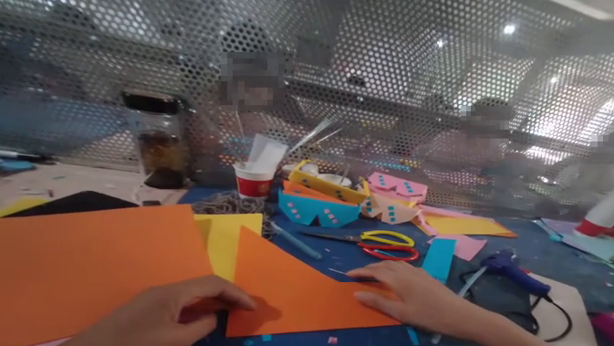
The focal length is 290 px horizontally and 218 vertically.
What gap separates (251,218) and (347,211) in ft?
0.53

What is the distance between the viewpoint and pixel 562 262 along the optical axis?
471 millimetres

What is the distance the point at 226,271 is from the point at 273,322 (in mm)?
104

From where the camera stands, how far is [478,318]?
0.21 meters

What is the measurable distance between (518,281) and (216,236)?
46.7 centimetres

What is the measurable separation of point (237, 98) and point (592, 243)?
1.16m

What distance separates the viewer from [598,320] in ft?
0.93

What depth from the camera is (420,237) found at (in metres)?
0.50

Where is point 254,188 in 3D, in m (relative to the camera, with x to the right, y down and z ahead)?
(-0.092, 0.041, 0.546)

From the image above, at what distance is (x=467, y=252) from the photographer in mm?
459

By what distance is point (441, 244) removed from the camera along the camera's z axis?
0.48 meters

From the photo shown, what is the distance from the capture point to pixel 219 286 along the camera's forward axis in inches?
9.79

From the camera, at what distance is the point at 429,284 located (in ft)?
0.85

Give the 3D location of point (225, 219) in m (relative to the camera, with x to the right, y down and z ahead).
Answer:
(-0.118, 0.092, 0.439)

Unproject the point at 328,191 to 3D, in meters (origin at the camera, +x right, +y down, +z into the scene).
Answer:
(0.040, 0.043, 0.530)

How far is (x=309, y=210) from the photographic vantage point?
49.5cm

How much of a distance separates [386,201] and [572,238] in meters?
0.53

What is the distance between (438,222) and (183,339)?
1.742 feet
